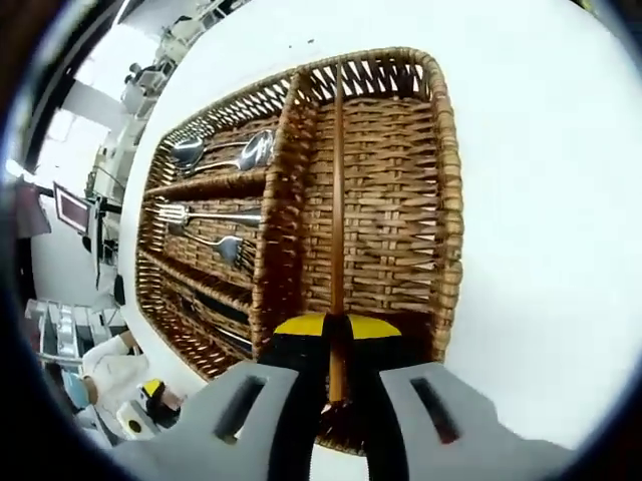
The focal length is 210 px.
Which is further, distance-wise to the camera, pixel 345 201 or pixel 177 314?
pixel 177 314

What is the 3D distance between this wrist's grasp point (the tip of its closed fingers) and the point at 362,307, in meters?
0.01

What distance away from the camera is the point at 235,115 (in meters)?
0.18

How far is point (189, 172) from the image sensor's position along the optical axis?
0.22 metres

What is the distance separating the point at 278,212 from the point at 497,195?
0.448 feet

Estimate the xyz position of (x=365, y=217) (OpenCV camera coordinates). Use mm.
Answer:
(20, -4, 129)

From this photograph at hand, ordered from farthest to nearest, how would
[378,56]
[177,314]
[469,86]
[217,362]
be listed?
[177,314] > [217,362] > [469,86] > [378,56]

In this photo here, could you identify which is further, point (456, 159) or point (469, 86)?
point (469, 86)

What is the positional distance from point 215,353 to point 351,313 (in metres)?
0.15

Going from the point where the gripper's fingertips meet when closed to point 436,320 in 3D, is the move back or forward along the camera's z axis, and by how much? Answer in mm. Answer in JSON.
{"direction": "back", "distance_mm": 57}

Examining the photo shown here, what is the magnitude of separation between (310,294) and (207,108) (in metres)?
0.19

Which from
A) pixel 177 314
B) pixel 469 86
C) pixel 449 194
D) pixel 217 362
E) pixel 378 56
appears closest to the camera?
pixel 449 194

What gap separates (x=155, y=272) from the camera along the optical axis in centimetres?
22.3

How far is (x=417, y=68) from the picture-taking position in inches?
3.83

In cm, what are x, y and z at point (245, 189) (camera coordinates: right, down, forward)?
(-6.4, -2.5, 14.4)

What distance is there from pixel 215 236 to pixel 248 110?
124 millimetres

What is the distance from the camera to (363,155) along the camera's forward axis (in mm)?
135

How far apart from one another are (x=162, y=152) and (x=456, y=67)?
1.205 feet

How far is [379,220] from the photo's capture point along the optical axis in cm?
12.5

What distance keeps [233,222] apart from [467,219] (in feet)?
0.59

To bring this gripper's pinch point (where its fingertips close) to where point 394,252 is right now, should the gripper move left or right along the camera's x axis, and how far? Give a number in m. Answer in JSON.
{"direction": "right", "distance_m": 0.024}

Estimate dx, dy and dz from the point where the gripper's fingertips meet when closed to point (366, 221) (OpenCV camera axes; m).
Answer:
(0.009, -0.057, 0.001)

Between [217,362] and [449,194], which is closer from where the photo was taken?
[449,194]

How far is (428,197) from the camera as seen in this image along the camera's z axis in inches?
4.50

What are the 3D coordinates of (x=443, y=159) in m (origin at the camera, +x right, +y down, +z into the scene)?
(0.044, -0.026, 0.075)

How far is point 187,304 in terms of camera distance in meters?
0.19

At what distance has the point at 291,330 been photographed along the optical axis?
8.4 centimetres
